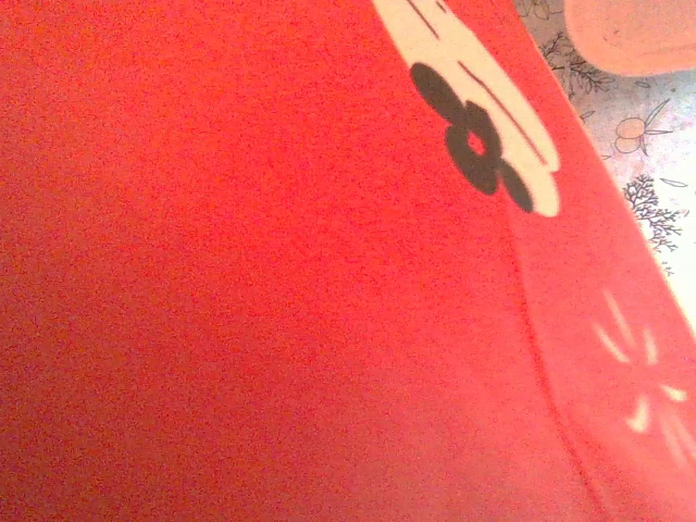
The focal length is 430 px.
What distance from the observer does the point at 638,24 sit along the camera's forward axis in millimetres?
173

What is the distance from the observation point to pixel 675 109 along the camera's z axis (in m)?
0.172

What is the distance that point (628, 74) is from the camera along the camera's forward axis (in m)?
0.175

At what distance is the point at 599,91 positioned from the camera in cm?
18.8

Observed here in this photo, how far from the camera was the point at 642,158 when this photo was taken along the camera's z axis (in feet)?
0.599

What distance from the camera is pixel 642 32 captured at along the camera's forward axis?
172 millimetres

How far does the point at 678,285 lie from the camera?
18.2cm

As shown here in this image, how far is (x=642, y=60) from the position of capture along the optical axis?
174 mm

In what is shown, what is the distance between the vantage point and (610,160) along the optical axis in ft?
0.627
